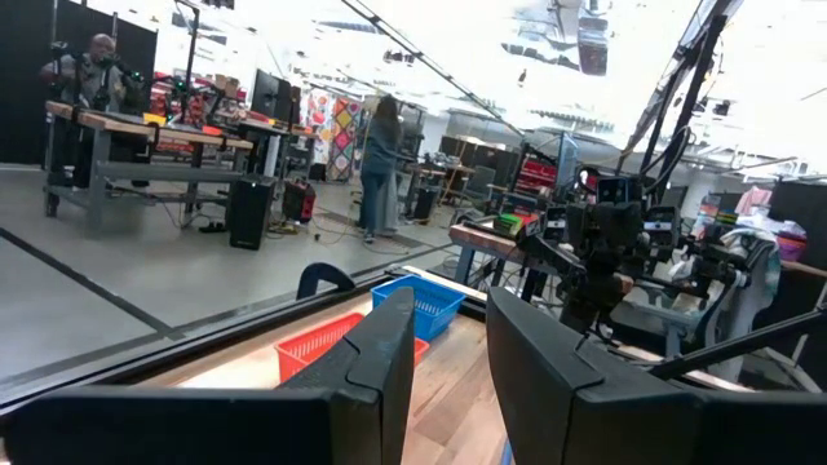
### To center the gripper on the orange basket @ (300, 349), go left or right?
Looks like left.

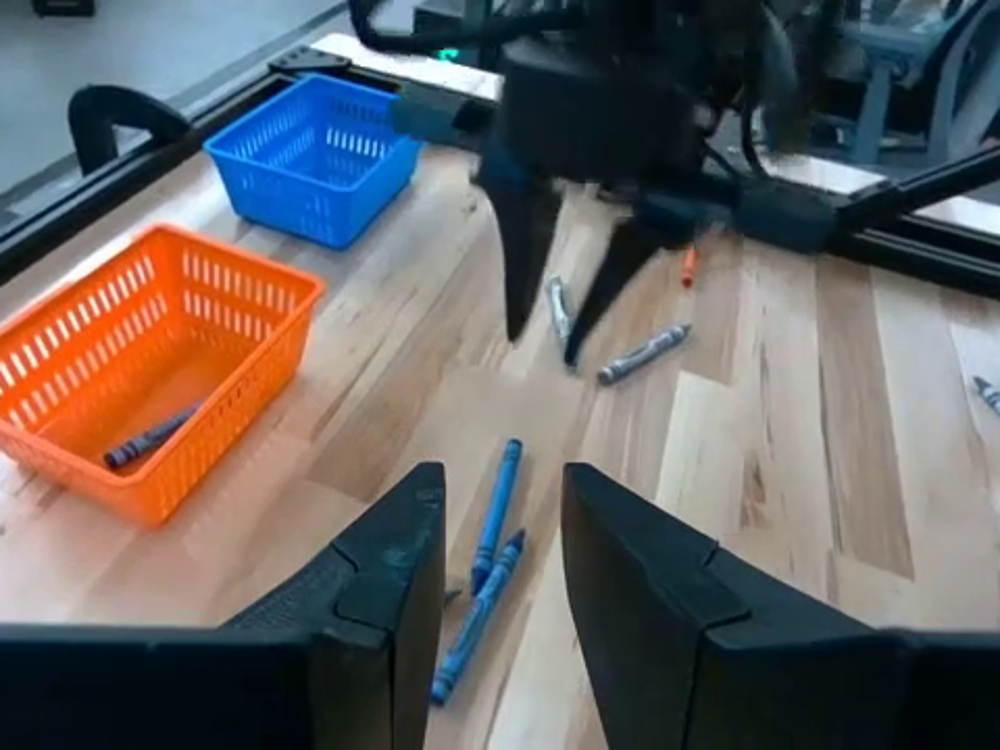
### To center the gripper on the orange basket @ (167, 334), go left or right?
Looks like left.

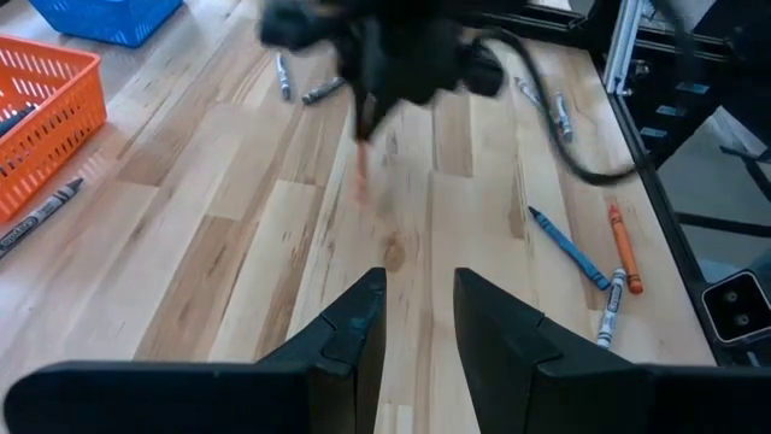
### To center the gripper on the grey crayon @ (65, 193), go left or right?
Looks like left.

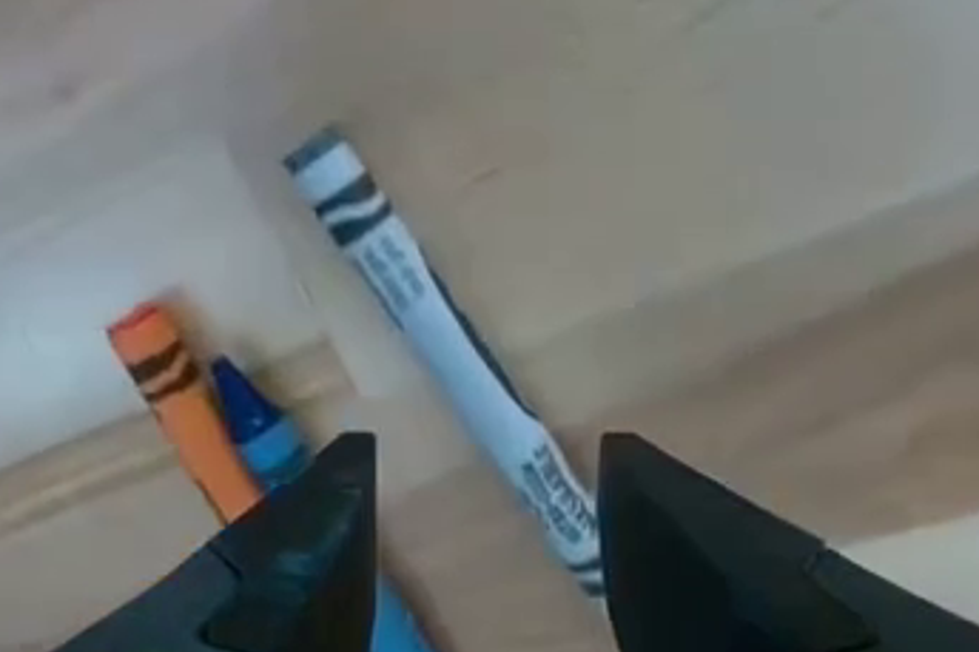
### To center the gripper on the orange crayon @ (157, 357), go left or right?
Looks like left.

